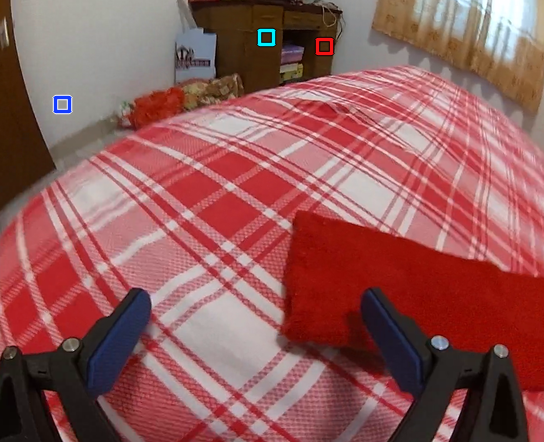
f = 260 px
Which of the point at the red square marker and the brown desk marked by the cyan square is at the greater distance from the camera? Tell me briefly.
Looks like the point at the red square marker.
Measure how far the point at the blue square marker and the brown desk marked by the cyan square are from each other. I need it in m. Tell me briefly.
1.303 metres
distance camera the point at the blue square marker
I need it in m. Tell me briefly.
About 0.990 metres from the camera.
